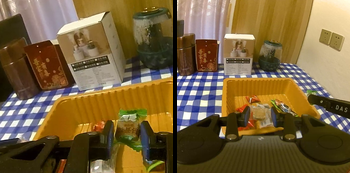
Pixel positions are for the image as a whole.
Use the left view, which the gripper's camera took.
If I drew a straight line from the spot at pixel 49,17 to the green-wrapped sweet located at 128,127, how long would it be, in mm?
1516 mm
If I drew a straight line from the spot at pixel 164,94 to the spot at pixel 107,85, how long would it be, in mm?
214 mm
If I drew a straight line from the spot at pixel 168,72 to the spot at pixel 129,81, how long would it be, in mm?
113 mm
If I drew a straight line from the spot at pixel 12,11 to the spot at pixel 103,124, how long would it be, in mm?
1532 mm
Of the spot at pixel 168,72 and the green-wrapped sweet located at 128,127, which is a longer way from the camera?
the spot at pixel 168,72
